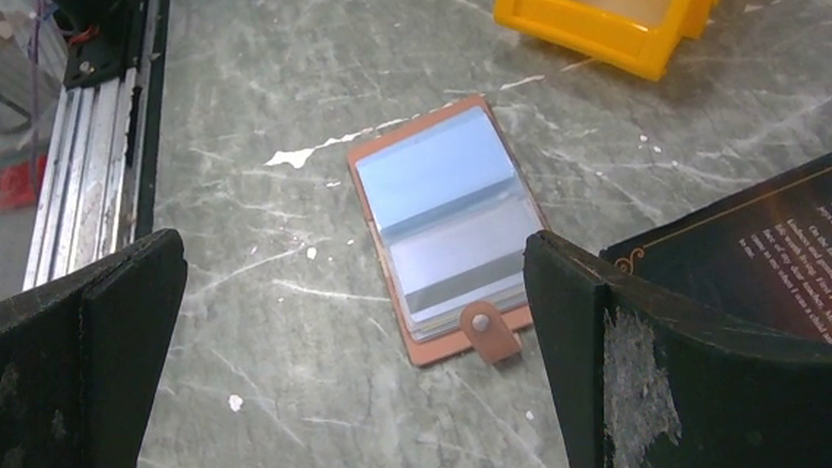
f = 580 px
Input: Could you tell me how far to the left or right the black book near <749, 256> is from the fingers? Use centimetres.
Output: right 19.4 cm
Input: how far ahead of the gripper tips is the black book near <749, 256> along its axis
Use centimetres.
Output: 7.0 cm
